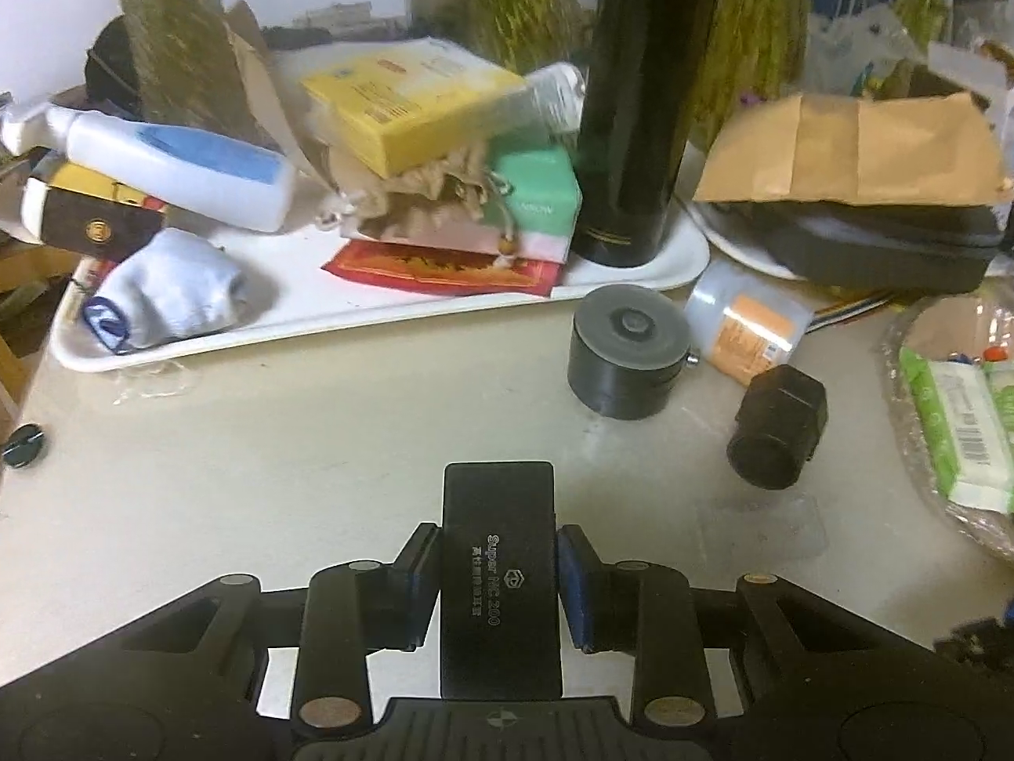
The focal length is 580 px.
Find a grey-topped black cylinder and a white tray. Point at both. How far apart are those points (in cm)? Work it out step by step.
Grey-topped black cylinder: at (628, 351), depth ≈ 26.4 cm
White tray: at (365, 300), depth ≈ 32.6 cm
Difference across the image ≈ 14.1 cm
Depth difference = 32.6 - 26.4 = 6.2 cm
Straight-line distance = √(difference across the image² + depth difference²) = √(14.1² + 6.2²) = 15.4 cm
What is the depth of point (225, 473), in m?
0.257
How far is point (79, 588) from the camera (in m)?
0.211
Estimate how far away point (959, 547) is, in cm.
23.9
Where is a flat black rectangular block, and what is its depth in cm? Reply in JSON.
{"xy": [500, 574], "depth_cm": 13.4}
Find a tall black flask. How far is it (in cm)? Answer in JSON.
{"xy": [643, 88], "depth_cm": 27.2}
